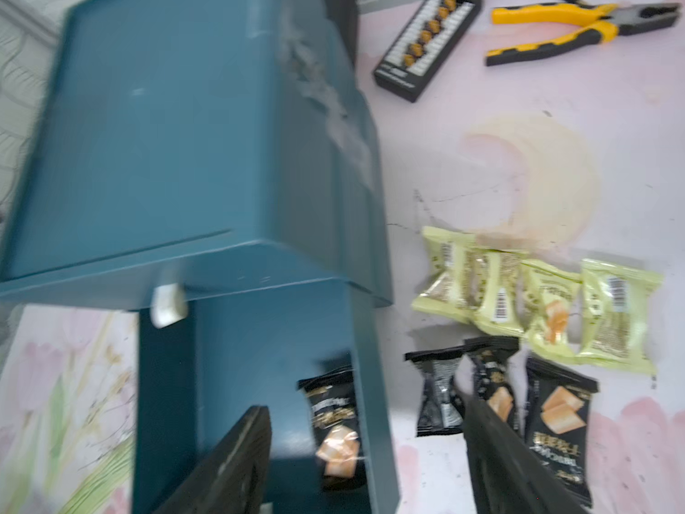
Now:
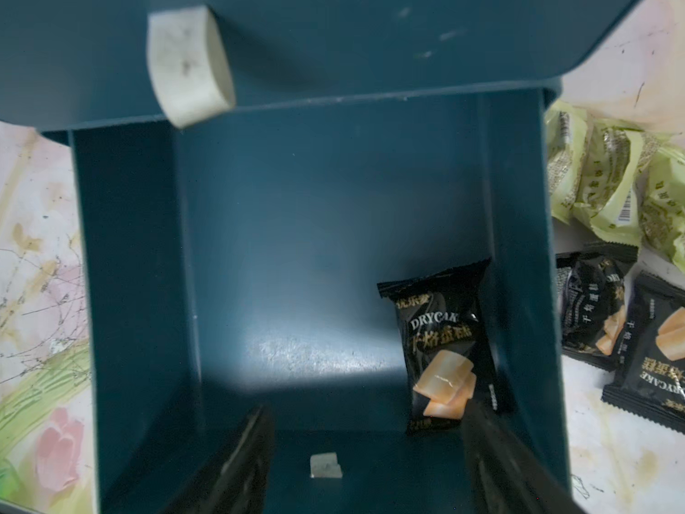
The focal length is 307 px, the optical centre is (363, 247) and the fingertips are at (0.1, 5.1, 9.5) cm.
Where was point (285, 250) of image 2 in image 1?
[254, 357]
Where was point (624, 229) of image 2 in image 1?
[505, 324]
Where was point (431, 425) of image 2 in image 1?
[332, 483]
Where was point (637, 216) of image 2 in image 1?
[513, 313]
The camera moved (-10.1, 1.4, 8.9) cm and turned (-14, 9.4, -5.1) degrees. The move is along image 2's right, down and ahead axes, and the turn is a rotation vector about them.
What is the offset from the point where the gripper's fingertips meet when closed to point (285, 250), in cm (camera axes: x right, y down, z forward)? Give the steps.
In image 1: (254, 357)
Lens distortion: small
Corrected for the turn = (254, 357) rotated by (14, -9.4, 5.1) degrees = (194, 270)
Disparity in x = 194 − 285 = -91 px
Pixels from centre = 194 − 363 = -169 px
Depth = (focal length × move right − pixels from centre × move ahead) / disparity = (307 × (-10.1) − (-169) × 8.9) / (-91) = (-3100.7 − (-1504.1)) / (-91) = -1596.6 / (-91) = 17.5 cm
Right of the camera = (x − centre x) × depth / focal length = (285 − 363) × 17.5 / 307 = -4.4 cm
Down from the camera = (y − centre y) × depth / focal length = (250 − 247) × 17.5 / 307 = 0.2 cm
From the fingertips = (right, down, depth) − fingertips = (-4.4, 0.2, 17.5) − (0.1, 5.1, 9.5) = (-4.5, -4.9, 8.0) cm
Between the fingers? no
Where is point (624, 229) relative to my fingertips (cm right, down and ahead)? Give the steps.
In image 1: (505, 324)
Lens distortion: small
Corrected for the turn = (505, 324) rotated by (14, -9.4, 5.1) degrees = (441, 254)
Disparity in x = 441 − 624 = -183 px
Pixels from centre = 441 − 363 = 78 px
Depth = (focal length × move right − pixels from centre × move ahead) / disparity = (307 × (-10.1) − 78 × 8.9) / (-183) = (-3100.7 − 694.2) / (-183) = -3794.9 / (-183) = 20.7 cm
Right of the camera ≈ 17.7 cm
Down from the camera ≈ -1.1 cm
From the fingertips = (right, down, depth) − fingertips = (17.7, -1.1, 20.7) − (0.1, 5.1, 9.5) = (17.6, -6.2, 11.2) cm
Between the fingers? no
